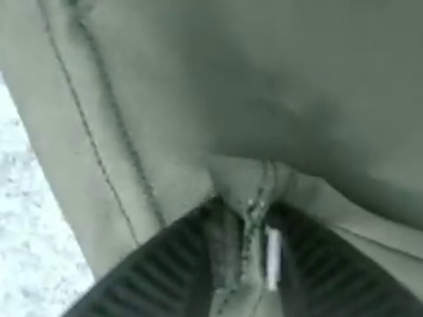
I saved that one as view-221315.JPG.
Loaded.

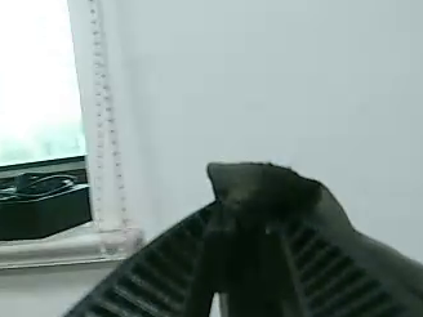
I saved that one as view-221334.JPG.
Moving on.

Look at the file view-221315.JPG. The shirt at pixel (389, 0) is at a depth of 114 millimeters.
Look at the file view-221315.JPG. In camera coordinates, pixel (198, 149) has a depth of 131 millimeters.
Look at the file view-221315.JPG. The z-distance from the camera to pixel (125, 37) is 120 millimeters.
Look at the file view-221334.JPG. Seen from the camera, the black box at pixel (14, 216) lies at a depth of 795 millimeters.
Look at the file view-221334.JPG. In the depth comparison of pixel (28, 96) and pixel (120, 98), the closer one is pixel (120, 98).
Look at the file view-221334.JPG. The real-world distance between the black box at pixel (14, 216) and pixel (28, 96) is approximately 358 millimeters.
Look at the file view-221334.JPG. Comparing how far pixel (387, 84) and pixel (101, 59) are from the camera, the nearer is pixel (387, 84).
